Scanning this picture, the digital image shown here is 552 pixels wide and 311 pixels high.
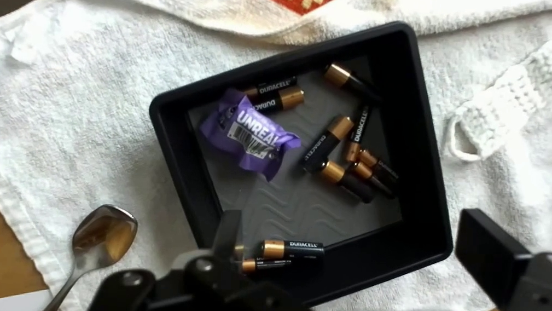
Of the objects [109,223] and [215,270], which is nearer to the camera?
[215,270]

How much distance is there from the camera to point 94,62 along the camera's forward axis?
278mm

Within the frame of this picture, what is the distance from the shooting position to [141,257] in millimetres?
310

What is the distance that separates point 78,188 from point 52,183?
18 mm

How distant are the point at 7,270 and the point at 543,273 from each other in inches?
13.52

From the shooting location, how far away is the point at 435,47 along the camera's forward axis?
0.304 m

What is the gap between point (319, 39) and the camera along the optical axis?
281 millimetres

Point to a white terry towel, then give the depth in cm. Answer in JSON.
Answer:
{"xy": [88, 127], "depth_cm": 28.5}

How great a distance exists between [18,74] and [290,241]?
22.5 centimetres

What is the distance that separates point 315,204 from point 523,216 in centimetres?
18.0

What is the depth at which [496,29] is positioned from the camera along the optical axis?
30.4 cm

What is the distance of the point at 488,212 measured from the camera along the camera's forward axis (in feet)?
1.119

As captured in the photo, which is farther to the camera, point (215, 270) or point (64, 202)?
point (64, 202)

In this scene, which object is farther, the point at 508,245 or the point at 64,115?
the point at 64,115

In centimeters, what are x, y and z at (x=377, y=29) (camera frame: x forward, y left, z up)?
(24.8, -6.2, 7.6)

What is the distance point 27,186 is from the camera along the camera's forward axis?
0.290 meters

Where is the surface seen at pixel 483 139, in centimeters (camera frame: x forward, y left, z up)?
(31.4, -16.2, 1.2)

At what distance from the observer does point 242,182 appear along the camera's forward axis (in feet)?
1.000

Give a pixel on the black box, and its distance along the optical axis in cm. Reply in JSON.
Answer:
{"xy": [430, 143], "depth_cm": 26.7}
